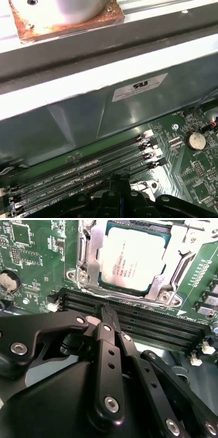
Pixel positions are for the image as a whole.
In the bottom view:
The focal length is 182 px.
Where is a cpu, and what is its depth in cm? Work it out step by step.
Position in the image: (136, 257)
Opposite edges: (102, 252), (163, 266)
Apparent span = √((163 - 102)² + (266 - 252)²) = 63 px
Actual span ≈ 4.6 cm
Distance from the camera = focal length × actual span / apparent span = 182 × 4.6 / 63 = 13.3 cm
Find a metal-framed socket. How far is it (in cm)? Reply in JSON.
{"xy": [88, 260], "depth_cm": 14.3}
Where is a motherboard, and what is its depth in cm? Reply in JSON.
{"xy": [29, 260], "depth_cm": 16.6}
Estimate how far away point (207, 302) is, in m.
0.140
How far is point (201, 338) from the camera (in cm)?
16.2
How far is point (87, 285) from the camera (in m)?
0.162
